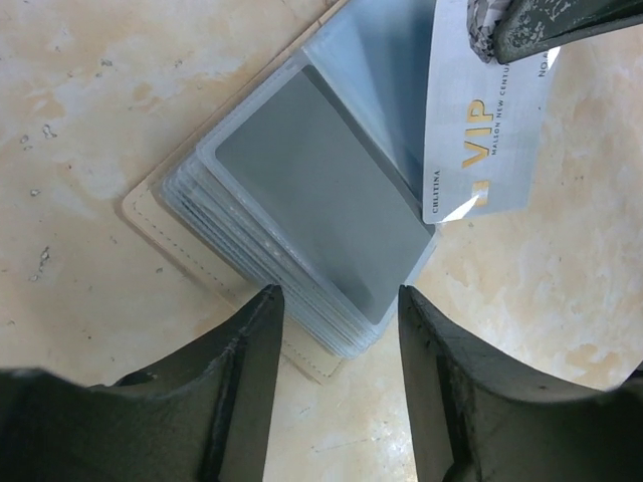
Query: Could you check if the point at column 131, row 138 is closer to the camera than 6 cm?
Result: no
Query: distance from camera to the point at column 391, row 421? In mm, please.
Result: about 196 mm
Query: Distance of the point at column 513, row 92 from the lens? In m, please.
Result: about 0.169 m
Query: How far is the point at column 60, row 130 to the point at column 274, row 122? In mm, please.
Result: about 66 mm
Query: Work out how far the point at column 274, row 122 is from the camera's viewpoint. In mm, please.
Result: about 147 mm
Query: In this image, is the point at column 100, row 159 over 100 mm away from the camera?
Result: yes
